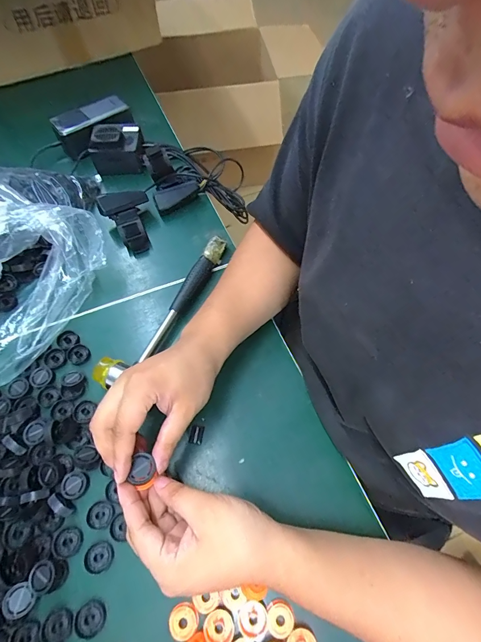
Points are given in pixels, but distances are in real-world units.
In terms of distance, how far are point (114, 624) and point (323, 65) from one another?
1.604ft

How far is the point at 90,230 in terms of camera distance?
1.401 feet

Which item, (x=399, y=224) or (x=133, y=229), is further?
(x=133, y=229)

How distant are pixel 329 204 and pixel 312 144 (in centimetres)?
4.8

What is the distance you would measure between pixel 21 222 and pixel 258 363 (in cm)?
32.5

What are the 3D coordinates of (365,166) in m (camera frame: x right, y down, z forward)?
(0.087, -0.107, 0.230)

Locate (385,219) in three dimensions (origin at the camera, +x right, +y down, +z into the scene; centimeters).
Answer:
(9.9, -6.9, 22.6)

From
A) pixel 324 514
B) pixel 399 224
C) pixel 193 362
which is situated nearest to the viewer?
pixel 399 224

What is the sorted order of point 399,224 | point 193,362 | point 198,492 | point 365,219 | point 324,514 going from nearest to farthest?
point 399,224 → point 365,219 → point 198,492 → point 193,362 → point 324,514

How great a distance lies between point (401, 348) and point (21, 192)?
0.52 meters

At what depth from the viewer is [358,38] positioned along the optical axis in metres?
0.21

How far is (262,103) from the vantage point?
1.24 meters

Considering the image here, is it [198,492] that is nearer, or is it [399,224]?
[399,224]

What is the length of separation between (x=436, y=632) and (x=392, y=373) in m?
0.18

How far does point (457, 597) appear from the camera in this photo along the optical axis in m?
0.25

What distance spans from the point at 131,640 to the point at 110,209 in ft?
1.58

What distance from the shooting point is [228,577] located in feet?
0.79

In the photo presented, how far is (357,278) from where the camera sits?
260 millimetres

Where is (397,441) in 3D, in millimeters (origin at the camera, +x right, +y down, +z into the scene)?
(125, 96, 264)

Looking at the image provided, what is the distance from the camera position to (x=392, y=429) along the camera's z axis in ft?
0.87

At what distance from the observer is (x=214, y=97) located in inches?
44.31

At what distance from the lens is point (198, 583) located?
0.24 metres
